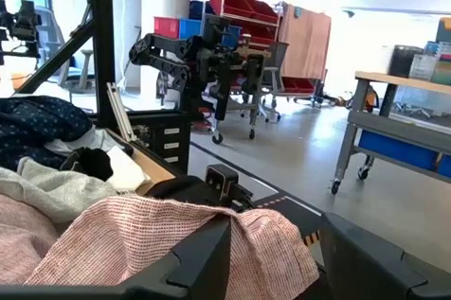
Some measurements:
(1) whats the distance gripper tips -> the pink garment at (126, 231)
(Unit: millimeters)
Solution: Estimated at 49mm.
